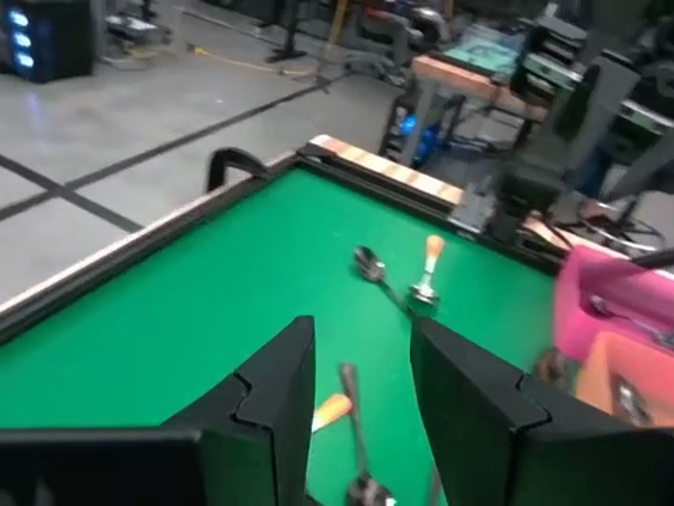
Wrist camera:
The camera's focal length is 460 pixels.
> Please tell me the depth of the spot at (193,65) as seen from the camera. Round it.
I'd say 3.7 m.
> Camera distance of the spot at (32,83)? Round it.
2.8 m from the camera.
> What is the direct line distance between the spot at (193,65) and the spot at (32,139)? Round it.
Around 1.8 m, point to point.
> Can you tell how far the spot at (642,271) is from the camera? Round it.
0.6 m.
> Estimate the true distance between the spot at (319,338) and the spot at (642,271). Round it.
About 0.5 m.
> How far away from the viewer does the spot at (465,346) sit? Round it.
It's roughly 0.1 m from the lens.
